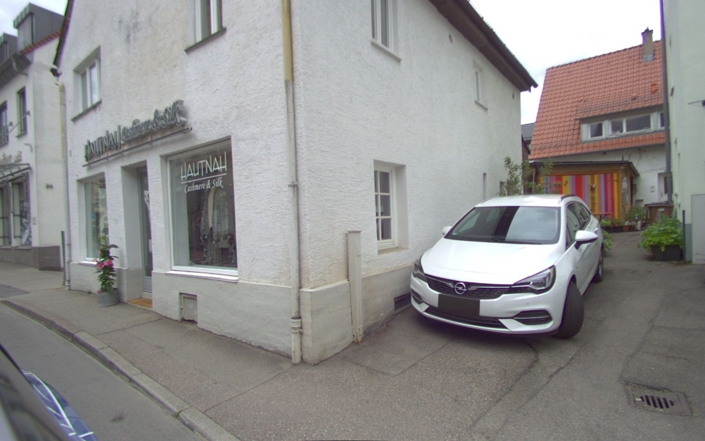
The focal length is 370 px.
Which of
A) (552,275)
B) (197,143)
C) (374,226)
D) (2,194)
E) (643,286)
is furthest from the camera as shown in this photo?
(2,194)

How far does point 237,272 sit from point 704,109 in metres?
9.02

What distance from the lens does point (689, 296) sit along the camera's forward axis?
4666 millimetres

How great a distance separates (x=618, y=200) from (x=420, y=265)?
35.9 ft

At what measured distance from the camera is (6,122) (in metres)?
14.3

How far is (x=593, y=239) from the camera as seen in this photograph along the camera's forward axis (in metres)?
4.90

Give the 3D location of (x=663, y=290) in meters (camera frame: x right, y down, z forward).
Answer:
(4.36, 0.96, 5.05)

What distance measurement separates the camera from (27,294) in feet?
26.0

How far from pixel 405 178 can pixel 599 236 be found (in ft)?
8.08

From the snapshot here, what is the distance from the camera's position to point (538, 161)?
11.6 m

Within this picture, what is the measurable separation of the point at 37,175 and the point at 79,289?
7.94 meters

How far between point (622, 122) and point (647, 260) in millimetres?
15348

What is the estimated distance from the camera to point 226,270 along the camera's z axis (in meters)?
7.70

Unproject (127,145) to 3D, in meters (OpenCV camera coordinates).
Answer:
(-3.54, -1.15, 5.91)

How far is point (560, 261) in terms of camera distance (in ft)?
12.3

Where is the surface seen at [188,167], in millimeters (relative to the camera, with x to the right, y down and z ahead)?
(-2169, -693, 5014)

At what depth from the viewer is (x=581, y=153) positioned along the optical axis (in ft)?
56.1

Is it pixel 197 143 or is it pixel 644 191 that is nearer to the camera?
pixel 197 143

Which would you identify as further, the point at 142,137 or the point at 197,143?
the point at 142,137

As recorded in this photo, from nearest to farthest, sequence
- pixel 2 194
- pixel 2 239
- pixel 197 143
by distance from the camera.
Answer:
pixel 197 143 → pixel 2 194 → pixel 2 239

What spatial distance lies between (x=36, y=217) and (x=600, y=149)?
899 inches

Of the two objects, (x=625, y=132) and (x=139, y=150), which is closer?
(x=139, y=150)

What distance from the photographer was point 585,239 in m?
4.36
